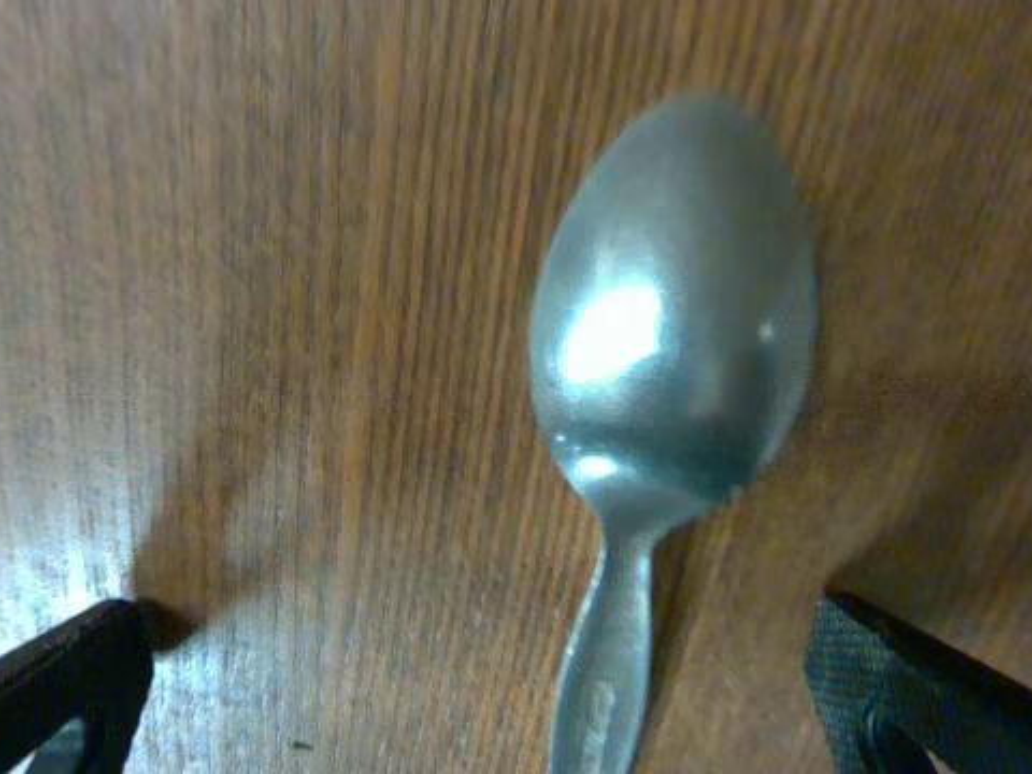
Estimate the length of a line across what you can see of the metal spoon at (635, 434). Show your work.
Real size ≈ 2.9 cm
Edge pixels: (549, 439), (787, 427)
Apparent size = √((787 − 549)² + (439 − 427)²) = 238 px
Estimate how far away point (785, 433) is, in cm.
8.6
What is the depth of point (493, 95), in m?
0.075
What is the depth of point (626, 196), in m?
0.077
